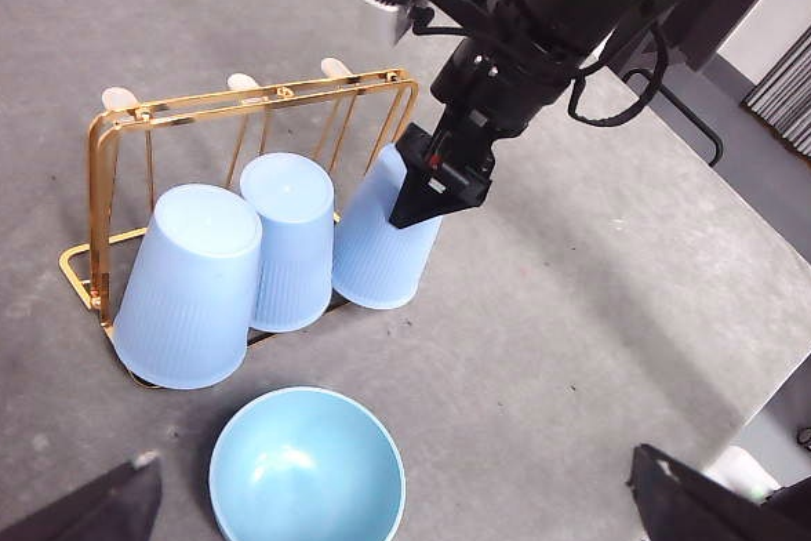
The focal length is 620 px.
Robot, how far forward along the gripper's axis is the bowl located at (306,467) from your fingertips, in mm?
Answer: 260
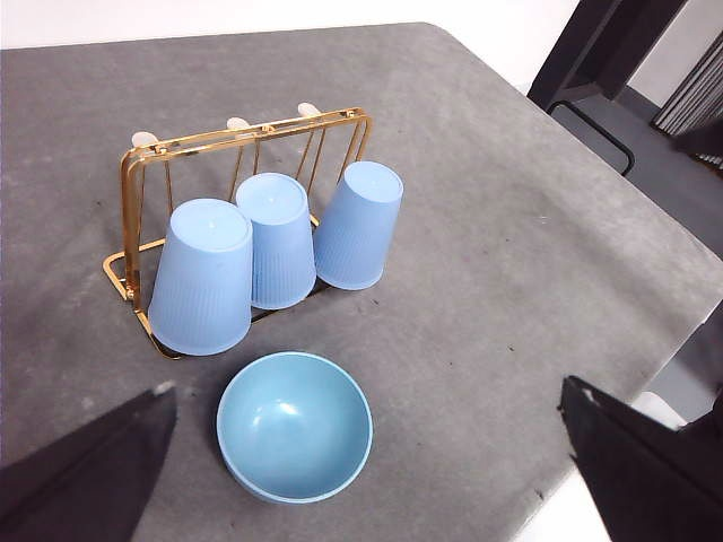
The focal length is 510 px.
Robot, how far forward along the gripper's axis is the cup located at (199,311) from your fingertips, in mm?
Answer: 246
